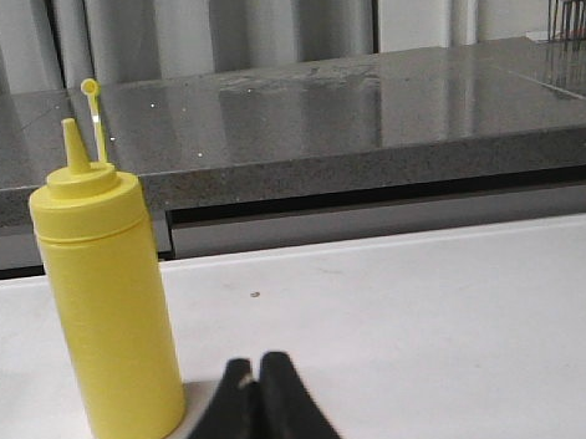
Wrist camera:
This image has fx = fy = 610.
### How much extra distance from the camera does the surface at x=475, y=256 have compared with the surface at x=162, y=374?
8 inches

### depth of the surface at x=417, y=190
25 inches

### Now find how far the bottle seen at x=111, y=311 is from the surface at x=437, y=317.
10 inches

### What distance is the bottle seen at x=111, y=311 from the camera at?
13 inches

